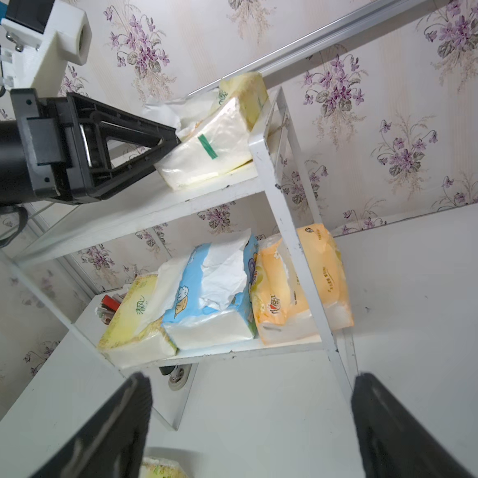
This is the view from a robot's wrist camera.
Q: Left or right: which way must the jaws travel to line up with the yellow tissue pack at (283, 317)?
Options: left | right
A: right
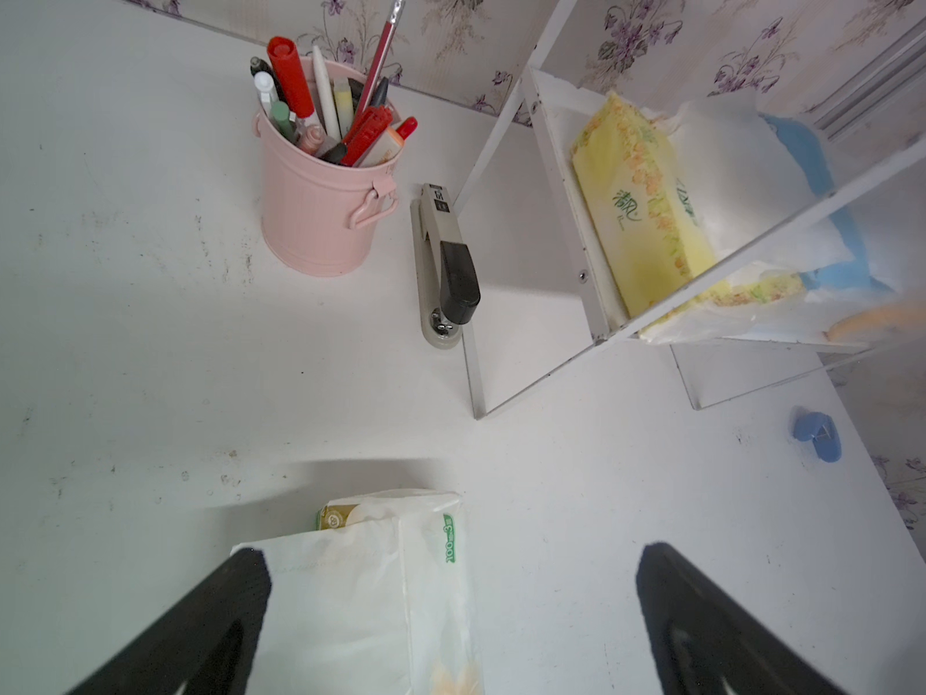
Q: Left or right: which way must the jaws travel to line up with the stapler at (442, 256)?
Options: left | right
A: left
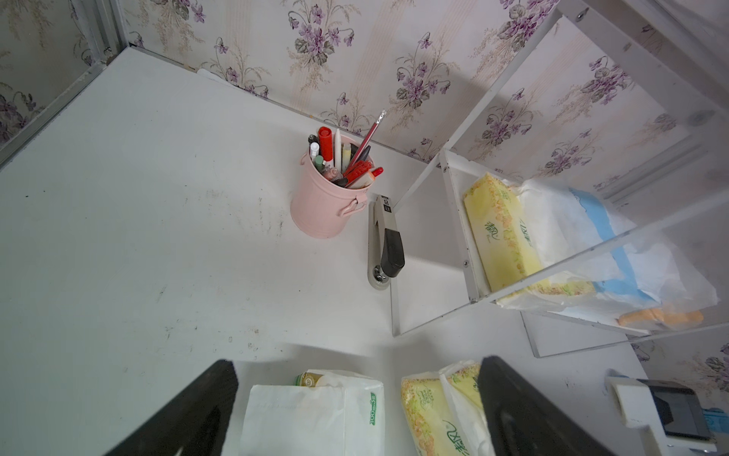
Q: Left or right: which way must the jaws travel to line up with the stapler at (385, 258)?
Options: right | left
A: right
